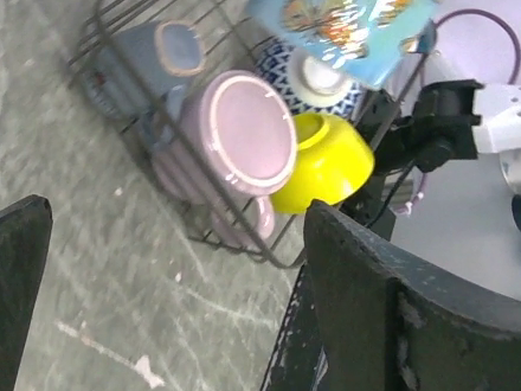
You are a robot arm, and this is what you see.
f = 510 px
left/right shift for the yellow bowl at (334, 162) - right by 5 in
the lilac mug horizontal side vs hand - right
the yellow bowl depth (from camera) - 17 in
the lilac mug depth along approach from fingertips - 7 in
